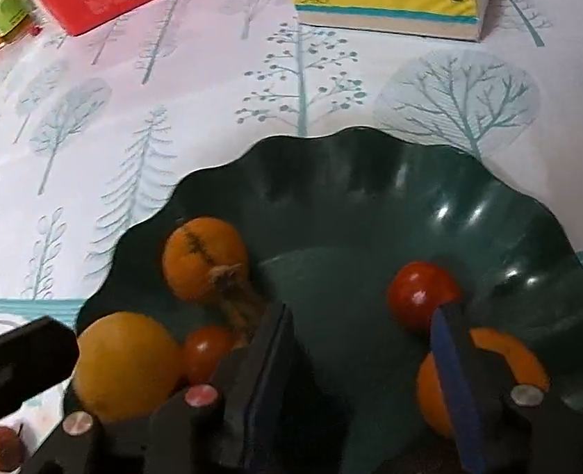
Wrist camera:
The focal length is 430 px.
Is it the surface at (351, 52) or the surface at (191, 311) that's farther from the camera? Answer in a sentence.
Checking the surface at (351, 52) against the surface at (191, 311), the farther from the camera turns out to be the surface at (351, 52).
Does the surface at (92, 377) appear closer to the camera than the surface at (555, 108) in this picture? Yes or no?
Yes.
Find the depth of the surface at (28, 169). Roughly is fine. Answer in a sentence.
From where the picture was taken, the surface at (28, 169) is about 326 mm away.
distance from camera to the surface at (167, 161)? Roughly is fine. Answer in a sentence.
The surface at (167, 161) appears at a camera distance of 266 mm.
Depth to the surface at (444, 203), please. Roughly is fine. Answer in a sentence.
In camera coordinates, the surface at (444, 203) has a depth of 174 mm.
